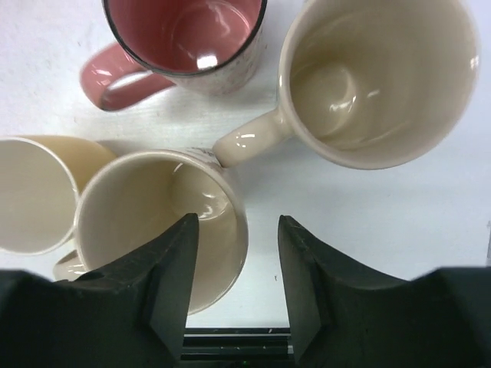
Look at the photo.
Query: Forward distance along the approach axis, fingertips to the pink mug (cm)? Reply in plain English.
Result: That'd be 17.8 centimeters.
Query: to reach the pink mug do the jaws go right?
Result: no
